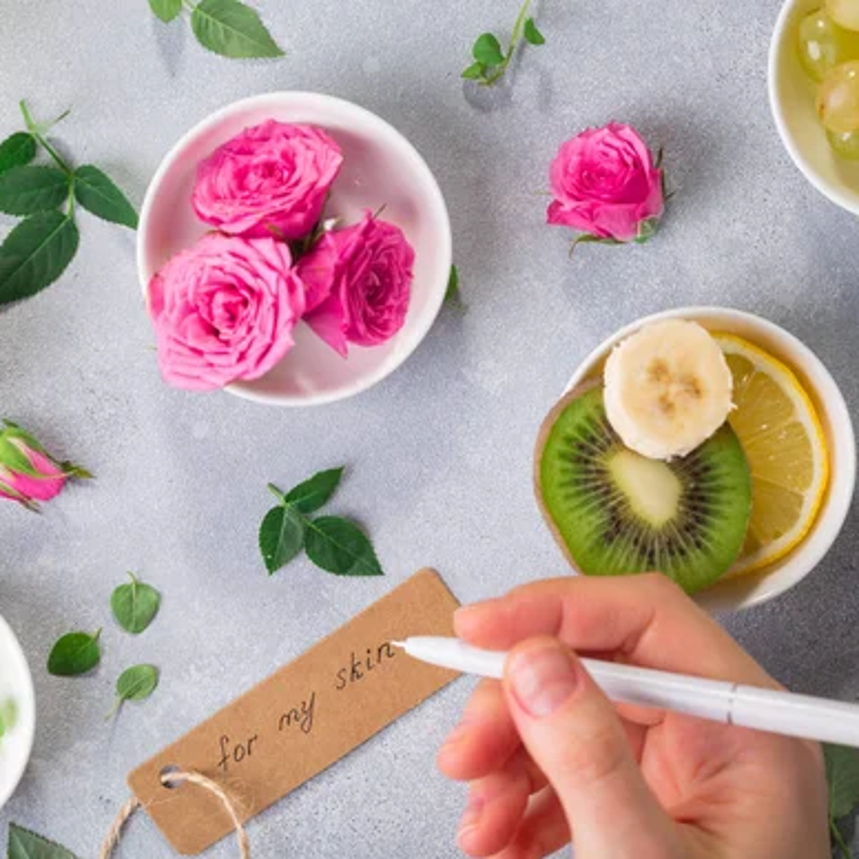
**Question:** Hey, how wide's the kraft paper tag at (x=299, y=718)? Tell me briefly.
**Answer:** 3.0 centimeters

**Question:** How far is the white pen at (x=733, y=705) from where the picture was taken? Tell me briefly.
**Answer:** 44.6 centimeters, roughly.

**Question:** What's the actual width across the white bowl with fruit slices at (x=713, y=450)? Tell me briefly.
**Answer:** That'd be about 8.4 centimeters.

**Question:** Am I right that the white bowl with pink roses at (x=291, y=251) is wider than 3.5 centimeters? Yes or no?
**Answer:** yes

